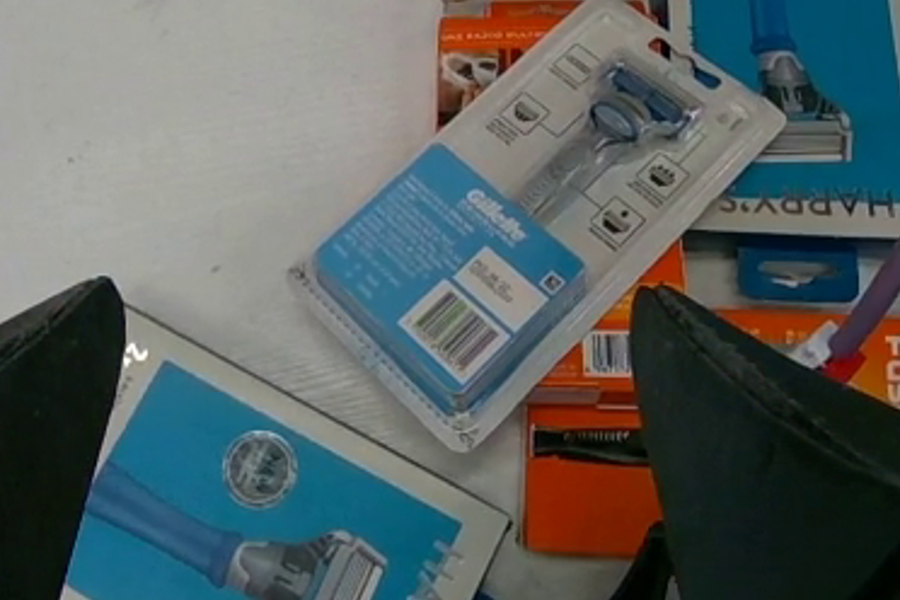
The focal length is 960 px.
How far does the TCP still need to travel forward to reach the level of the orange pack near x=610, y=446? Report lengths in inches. about 3.1 in
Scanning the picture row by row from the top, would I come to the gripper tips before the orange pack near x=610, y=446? yes
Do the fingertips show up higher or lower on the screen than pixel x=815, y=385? higher
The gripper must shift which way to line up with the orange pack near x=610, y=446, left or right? right
